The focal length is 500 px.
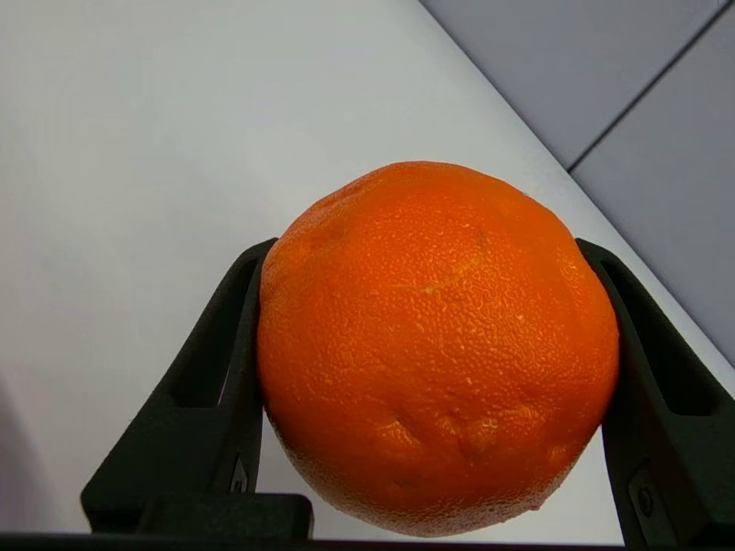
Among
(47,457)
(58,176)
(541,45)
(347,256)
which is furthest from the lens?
(541,45)

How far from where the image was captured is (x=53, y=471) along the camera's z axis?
16.6 cm

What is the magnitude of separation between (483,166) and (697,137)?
113 mm

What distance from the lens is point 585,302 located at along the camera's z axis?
0.277 ft

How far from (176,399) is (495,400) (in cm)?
5.2

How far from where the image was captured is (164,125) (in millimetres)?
256

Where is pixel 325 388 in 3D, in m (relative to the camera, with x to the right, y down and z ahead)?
(-0.007, 0.018, 0.078)

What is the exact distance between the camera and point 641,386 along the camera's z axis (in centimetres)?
8.1

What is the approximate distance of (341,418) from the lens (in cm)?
7.7

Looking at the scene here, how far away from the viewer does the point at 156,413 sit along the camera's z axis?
0.078 metres

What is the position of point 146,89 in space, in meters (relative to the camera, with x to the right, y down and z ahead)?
(-0.118, -0.099, 0.265)

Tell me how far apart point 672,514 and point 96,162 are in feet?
0.828

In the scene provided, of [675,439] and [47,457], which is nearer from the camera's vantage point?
[675,439]

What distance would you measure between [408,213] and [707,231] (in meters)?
0.257

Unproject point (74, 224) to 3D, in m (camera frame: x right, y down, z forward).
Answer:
(-0.126, -0.022, 0.215)

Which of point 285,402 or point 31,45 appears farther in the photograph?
point 31,45

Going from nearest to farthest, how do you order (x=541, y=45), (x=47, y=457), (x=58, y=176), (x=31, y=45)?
(x=47, y=457), (x=58, y=176), (x=31, y=45), (x=541, y=45)

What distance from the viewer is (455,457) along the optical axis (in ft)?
0.245

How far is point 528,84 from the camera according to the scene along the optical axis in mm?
326

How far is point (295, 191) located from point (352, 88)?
9.6 cm

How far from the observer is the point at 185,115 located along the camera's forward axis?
26.3 centimetres

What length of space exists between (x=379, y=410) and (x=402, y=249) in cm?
2.5

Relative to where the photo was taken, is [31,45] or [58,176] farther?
[31,45]
